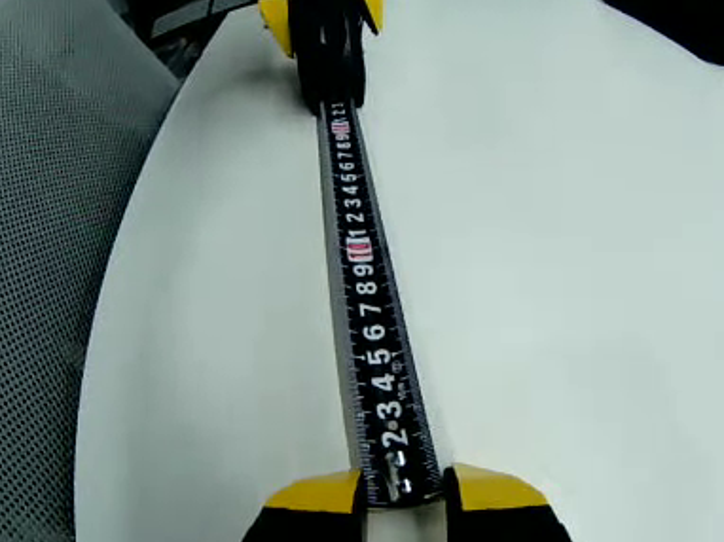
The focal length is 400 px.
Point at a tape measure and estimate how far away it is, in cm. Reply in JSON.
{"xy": [381, 393], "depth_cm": 13.3}
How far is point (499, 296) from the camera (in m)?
0.17
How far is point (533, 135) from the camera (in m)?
0.23
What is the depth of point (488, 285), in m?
0.17
